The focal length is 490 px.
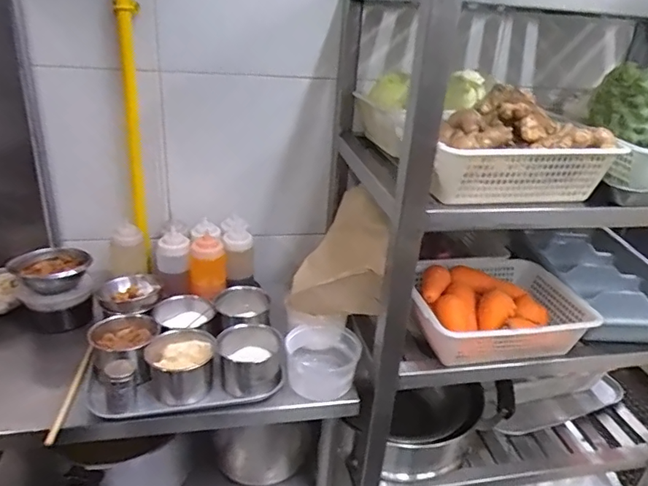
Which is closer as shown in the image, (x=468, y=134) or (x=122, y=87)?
(x=468, y=134)

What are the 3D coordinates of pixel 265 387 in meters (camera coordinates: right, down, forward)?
(-0.108, 0.266, 0.914)

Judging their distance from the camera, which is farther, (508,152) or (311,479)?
(311,479)

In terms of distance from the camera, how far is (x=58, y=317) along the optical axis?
3.338 feet

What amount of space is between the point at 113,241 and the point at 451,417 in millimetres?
821

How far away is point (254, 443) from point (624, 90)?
1006 millimetres

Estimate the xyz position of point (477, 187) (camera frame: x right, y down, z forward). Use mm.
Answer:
(246, -89, 787)

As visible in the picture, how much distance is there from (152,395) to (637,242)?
2056mm

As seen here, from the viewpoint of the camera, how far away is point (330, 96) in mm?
1168

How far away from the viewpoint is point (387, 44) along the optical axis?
3.826 ft

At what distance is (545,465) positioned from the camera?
3.686ft

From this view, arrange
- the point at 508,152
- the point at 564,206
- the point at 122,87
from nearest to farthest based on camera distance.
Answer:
the point at 508,152 → the point at 564,206 → the point at 122,87

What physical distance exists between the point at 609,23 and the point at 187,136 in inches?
42.35

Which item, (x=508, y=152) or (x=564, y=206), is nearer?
(x=508, y=152)

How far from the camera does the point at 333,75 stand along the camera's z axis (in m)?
1.144

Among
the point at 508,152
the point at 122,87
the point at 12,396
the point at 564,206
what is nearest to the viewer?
the point at 508,152

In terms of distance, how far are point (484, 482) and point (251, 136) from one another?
1.024m

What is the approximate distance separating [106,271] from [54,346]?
18.3 cm

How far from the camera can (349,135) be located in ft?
3.959

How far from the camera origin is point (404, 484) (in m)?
1.082

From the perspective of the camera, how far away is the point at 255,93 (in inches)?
49.92

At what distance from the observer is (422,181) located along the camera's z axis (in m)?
0.757

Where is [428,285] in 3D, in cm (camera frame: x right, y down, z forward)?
(21.1, 8.6, 99.1)
